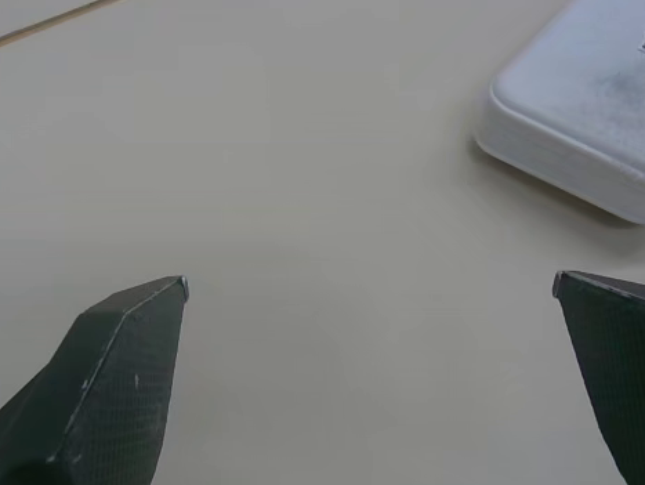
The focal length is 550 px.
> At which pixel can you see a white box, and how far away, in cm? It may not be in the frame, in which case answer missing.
(x=623, y=83), 20.3 cm
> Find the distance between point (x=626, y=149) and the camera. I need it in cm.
18.5 cm
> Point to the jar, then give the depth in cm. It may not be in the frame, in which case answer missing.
missing
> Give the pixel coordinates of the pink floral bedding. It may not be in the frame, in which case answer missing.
missing
